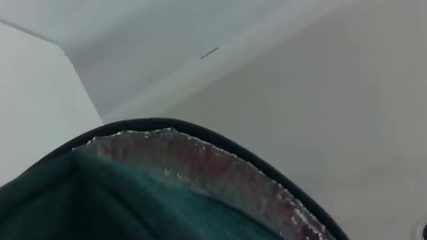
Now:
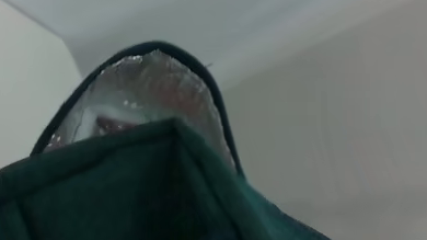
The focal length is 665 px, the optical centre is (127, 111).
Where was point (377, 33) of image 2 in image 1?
[388, 2]
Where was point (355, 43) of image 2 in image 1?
[366, 14]
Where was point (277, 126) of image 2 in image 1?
[290, 105]
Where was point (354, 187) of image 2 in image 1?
[373, 163]
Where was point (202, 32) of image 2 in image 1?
[204, 21]
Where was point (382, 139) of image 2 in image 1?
[400, 112]
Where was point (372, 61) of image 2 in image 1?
[385, 32]
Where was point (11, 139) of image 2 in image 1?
[4, 172]
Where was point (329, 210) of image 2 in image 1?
[348, 187]
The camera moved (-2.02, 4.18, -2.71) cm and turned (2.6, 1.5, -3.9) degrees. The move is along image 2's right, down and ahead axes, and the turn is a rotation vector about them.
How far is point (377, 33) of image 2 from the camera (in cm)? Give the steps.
Match in image 1: (388, 2)
Lens distortion: small
Corrected for the turn = (388, 2) rotated by (-2.6, -1.5, 3.9) degrees = (372, 51)
Disparity in y = 51 - 33 = 18 px
Pixels from centre = 51 - 111 = -60 px
Depth = (focal length * move down - pixels from centre * move ahead) / disparity = (665 * 4.18 - (-60) * (-2.71)) / 18 = (2779.7 - 162.6) / 18 = 2617.1 / 18 = 145.4 cm
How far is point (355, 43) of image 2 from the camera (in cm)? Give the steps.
Match in image 1: (366, 14)
Lens distortion: small
Corrected for the turn = (366, 14) rotated by (-2.6, -1.5, 3.9) degrees = (350, 61)
Disparity in y = 61 - 43 = 18 px
Pixels from centre = 61 - 111 = -50 px
Depth = (focal length * move down - pixels from centre * move ahead) / disparity = (665 * 4.18 - (-50) * (-2.71)) / 18 = (2779.7 - 135.5) / 18 = 2644.2 / 18 = 146.9 cm
